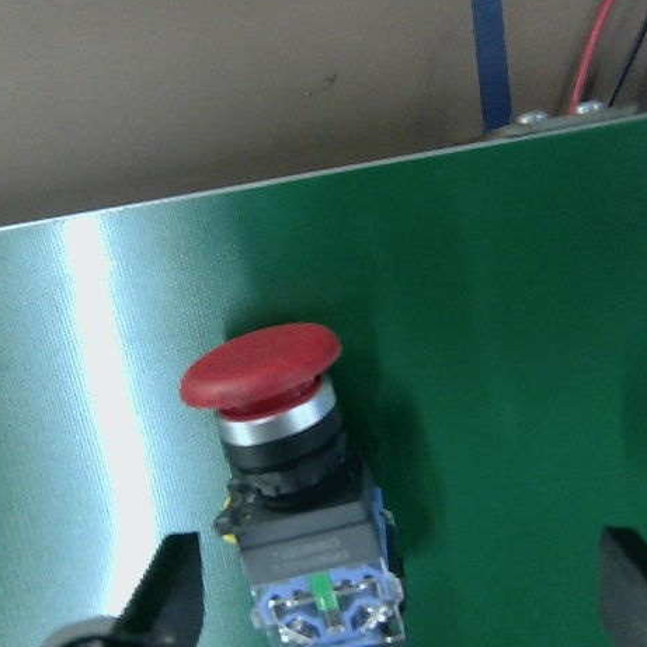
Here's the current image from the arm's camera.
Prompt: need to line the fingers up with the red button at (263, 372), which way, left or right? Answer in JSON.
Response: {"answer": "left"}

